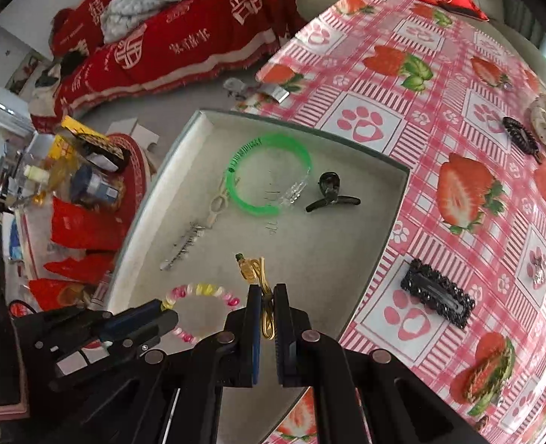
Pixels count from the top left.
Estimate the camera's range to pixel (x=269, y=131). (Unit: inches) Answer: About 7.9 in
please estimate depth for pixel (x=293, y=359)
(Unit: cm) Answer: About 6.9 cm
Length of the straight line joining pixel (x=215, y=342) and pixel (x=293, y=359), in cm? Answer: About 2.8 cm
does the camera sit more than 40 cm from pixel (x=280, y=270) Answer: Nope
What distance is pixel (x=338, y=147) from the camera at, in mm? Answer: About 175 mm
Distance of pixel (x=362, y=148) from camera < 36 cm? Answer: Yep
